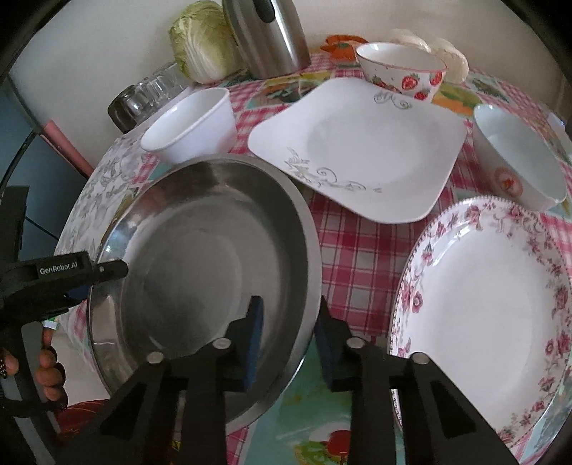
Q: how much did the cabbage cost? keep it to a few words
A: can't tell from the photo
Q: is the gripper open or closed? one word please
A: open
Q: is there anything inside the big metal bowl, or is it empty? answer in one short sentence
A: the big metal bowl is empty.
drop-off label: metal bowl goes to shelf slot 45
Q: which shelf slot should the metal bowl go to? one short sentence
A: the metal bowl should go to shelf slot 45.
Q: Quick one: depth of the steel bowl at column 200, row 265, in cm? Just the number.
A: 17.3
